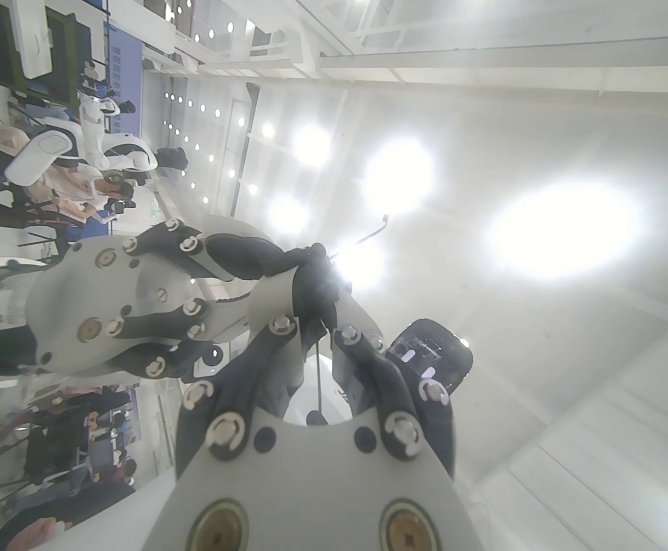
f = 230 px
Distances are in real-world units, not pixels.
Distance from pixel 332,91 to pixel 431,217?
10.0 feet

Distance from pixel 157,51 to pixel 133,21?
3.4 feet

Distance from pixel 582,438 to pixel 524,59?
14.2 feet

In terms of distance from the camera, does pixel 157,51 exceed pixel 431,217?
yep

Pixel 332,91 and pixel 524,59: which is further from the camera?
pixel 332,91

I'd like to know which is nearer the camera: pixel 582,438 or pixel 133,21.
pixel 582,438

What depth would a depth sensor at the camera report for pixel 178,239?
0.4 feet

